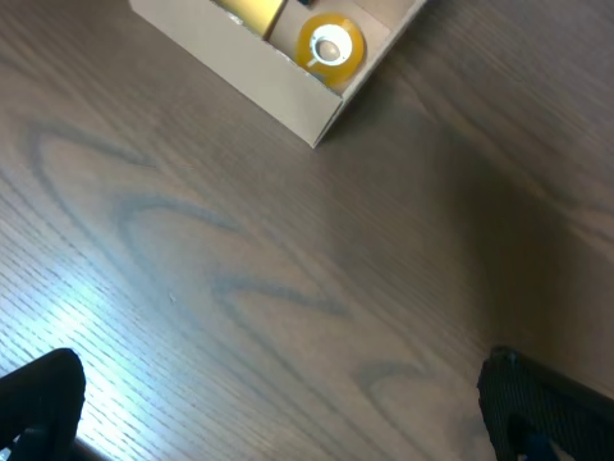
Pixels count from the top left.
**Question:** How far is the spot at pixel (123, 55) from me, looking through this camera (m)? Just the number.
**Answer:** 0.329

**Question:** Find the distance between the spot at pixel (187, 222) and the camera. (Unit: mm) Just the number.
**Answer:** 326

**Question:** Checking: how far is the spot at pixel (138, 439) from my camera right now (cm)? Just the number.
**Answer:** 30.5

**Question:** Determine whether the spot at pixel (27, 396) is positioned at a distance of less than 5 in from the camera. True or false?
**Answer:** true

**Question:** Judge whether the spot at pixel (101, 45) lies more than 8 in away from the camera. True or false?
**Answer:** true

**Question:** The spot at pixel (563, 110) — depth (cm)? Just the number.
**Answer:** 39.2

